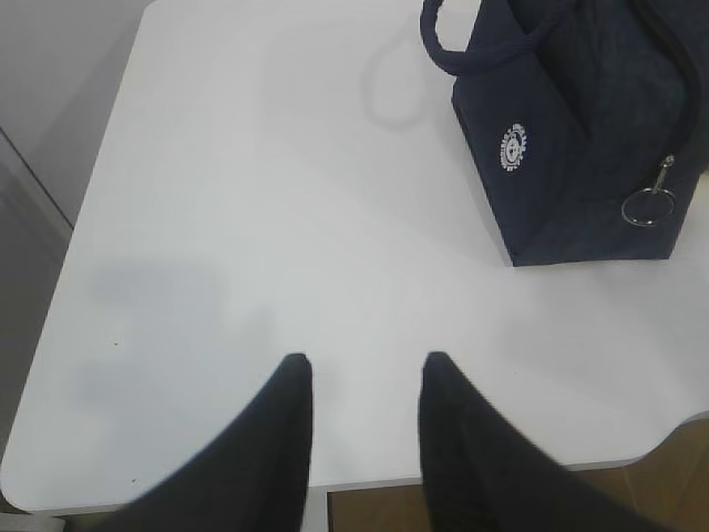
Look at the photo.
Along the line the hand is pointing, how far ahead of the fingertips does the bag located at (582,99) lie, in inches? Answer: 9.0 in.
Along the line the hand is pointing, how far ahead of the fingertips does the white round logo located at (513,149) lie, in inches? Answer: 11.6 in.
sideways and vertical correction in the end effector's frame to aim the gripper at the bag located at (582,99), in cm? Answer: Right: 12.8 cm; up: 3.9 cm.
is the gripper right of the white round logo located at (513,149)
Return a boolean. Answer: False
